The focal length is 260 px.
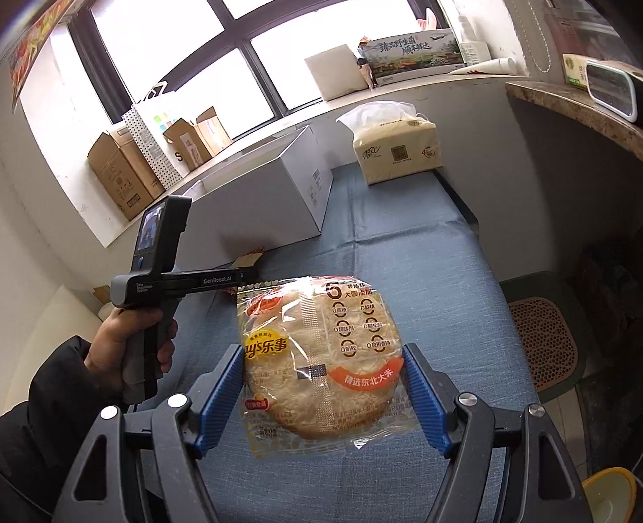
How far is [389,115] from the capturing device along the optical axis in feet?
1.162

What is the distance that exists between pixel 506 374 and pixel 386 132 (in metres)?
0.351

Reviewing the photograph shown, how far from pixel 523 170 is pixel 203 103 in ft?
4.070

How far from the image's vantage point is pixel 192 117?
3.178 ft

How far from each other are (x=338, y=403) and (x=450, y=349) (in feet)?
0.360

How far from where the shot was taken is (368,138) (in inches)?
14.13

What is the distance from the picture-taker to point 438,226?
0.262m

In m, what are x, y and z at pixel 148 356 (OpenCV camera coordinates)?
(-0.173, 0.091, 0.201)

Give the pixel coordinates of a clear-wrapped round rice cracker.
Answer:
(322, 364)

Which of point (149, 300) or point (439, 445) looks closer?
point (439, 445)

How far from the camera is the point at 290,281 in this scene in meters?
0.133

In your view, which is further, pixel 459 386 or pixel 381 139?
pixel 381 139

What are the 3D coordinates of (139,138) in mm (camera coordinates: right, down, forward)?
(-703, -498, 730)

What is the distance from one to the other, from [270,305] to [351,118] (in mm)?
372

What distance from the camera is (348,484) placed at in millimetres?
115

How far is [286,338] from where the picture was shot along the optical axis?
111 millimetres

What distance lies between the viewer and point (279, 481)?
0.129m

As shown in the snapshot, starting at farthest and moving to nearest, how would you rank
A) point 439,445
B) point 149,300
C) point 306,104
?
point 306,104, point 149,300, point 439,445
